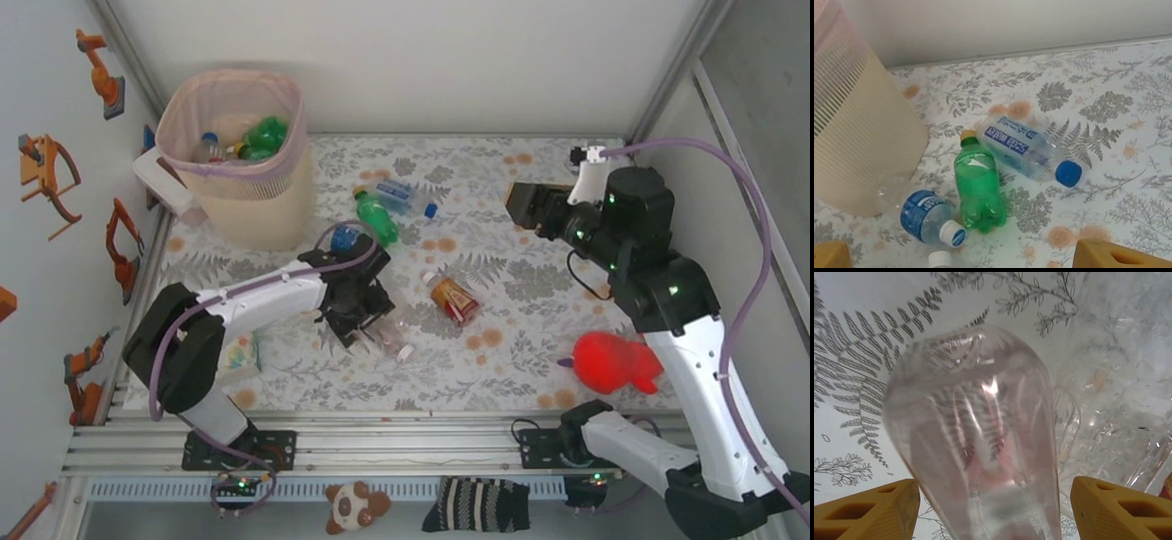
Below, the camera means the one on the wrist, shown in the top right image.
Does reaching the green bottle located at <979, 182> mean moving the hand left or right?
right

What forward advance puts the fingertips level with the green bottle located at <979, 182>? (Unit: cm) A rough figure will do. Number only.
37

